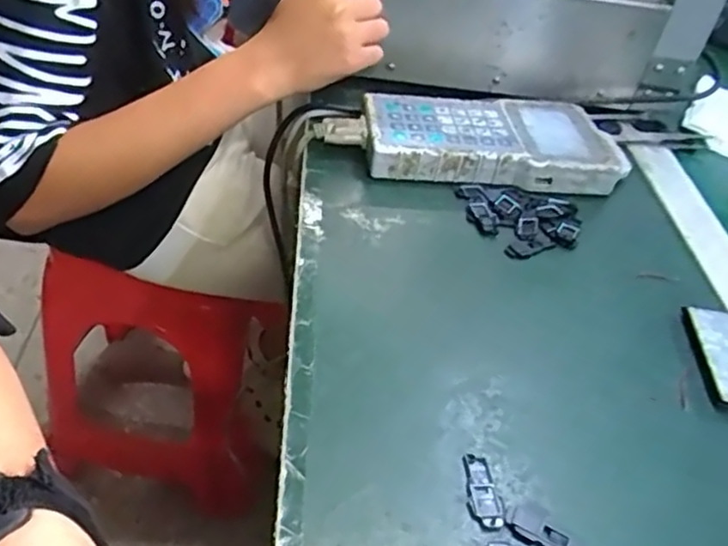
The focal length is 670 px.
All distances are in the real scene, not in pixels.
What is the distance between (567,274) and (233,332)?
0.493 meters

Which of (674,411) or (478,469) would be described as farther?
(674,411)

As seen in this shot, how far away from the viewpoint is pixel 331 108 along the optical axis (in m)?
0.588

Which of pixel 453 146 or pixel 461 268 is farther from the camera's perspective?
pixel 453 146

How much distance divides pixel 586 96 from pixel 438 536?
45.6 centimetres

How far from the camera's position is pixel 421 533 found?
32.2 cm

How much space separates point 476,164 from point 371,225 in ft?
0.340

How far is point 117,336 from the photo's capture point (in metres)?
1.291

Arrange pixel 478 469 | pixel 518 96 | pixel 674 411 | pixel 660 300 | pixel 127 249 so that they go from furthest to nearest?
pixel 127 249 → pixel 518 96 → pixel 660 300 → pixel 674 411 → pixel 478 469

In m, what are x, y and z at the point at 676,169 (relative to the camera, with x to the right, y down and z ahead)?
(0.284, -0.094, 0.623)

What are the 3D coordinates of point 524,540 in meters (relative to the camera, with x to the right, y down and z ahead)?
(0.076, 0.128, 0.325)

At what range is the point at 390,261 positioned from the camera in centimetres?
47.2

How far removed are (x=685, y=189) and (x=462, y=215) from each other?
0.223m

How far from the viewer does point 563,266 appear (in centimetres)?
48.5

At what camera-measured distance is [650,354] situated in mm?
435

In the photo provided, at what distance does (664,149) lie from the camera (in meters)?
0.635

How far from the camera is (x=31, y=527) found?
0.228 meters

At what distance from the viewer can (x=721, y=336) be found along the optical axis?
0.440 m

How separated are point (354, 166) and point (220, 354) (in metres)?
0.407

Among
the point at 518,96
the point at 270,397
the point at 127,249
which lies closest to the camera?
the point at 518,96

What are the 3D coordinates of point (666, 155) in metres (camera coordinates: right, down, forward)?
(0.280, -0.108, 0.633)

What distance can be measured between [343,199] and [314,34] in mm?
143

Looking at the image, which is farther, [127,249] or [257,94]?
[127,249]
